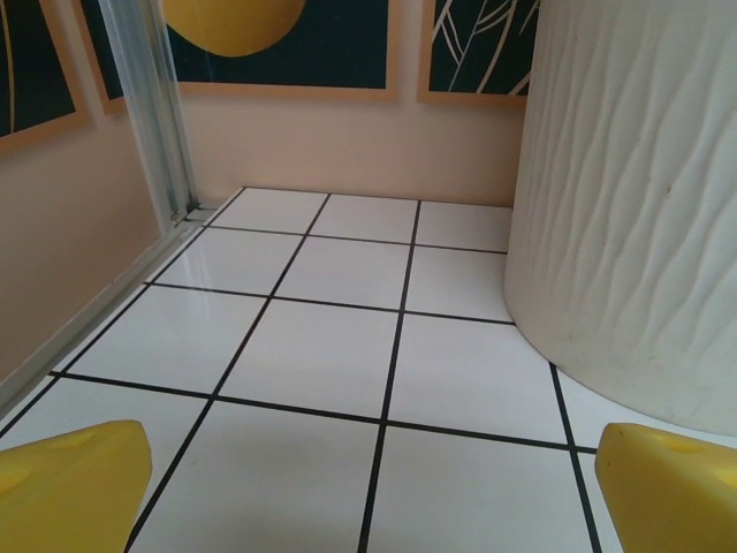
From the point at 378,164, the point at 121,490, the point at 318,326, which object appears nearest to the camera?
the point at 121,490

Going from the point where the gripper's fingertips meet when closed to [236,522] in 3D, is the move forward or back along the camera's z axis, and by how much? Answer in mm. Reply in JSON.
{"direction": "forward", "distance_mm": 108}

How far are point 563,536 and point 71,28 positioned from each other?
48.6 cm

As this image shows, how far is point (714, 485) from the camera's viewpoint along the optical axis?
67 millimetres

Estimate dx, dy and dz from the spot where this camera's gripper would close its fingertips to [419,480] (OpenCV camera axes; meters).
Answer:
(0.024, 0.063, 0.126)

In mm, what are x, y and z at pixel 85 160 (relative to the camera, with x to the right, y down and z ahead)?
(-242, -102, 389)

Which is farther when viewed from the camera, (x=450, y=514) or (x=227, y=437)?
(x=227, y=437)

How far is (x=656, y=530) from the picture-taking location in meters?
0.08

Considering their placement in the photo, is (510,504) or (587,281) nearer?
(510,504)

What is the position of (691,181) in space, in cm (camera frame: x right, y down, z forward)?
(13.6, -4.1, 18.9)

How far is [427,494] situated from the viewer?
0.21 m

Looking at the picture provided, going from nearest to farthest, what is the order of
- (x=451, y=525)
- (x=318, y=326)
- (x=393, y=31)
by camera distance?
(x=451, y=525) → (x=318, y=326) → (x=393, y=31)

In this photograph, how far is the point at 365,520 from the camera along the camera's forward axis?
0.20 metres

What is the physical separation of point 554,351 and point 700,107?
0.15m

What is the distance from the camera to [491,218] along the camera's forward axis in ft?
1.50

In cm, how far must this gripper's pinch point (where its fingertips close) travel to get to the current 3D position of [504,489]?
15.3

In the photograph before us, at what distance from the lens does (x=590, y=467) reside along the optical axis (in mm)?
226

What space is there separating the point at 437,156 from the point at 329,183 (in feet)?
0.40

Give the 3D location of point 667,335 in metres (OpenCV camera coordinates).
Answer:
(0.149, 0.028, 0.224)

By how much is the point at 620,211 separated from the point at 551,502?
0.464ft

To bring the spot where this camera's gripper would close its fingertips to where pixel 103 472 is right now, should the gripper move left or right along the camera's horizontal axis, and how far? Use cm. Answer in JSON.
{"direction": "left", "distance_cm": 4.8}

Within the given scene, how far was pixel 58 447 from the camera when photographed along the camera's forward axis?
78 mm

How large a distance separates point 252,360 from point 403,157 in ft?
0.93

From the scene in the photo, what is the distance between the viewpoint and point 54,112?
359 mm

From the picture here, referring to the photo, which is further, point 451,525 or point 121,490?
point 451,525

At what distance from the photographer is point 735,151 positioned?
17.5cm

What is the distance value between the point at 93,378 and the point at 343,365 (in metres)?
0.15
